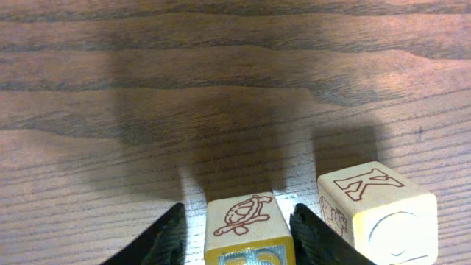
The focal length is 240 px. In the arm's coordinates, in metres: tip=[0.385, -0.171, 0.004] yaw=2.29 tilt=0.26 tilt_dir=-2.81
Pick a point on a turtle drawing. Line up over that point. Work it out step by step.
Turtle drawing: pixel (243, 216)
Where the gripper would land: (234, 217)
Gap right in the picture ≈ 0.003 m
Gap up in the picture ≈ 0.002 m
Picture right, in the arm's axes = (cos(yaw), sin(yaw)) = (cos(2.29), sin(2.29)) = (-0.659, 0.752)
Picture up, in the arm's axes = (-sin(yaw), cos(yaw)) = (-0.752, -0.659)
Move = gap right · picture right + gap up · picture up = 0.003 · (-0.659, 0.752) + 0.002 · (-0.752, -0.659) = (-0.003, 0.001) m
Goal = tip + move = (0.385, -0.171) + (-0.003, 0.001) = (0.382, -0.170) m
Distance to move = √((-0.003)² + 0.001²) = 0.003 m
Lined up to begin with (within 0.02 m)? 0.003 < 0.02, so yes
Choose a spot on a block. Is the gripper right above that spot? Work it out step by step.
Block: pixel (378, 209)
Where the gripper would land: (234, 217)
Gap right in the picture ≈ 0.046 m
Gap up in the picture ≈ 0.012 m
Picture right, in the arm's axes = (cos(yaw), sin(yaw)) = (cos(2.29), sin(2.29)) = (-0.659, 0.752)
Picture up, in the arm's axes = (-sin(yaw), cos(yaw)) = (-0.752, -0.659)
Move = gap right · picture right + gap up · picture up = 0.046 · (-0.659, 0.752) + 0.012 · (-0.752, -0.659) = (-0.039, 0.027) m
Goal = tip + move = (0.385, -0.171) + (-0.039, 0.027) = (0.346, -0.144) m
Distance to move = √((-0.039)² + 0.027²) = 0.047 m
Lined up (within 0.02 m)? 0.047 ≥ 0.02, so no
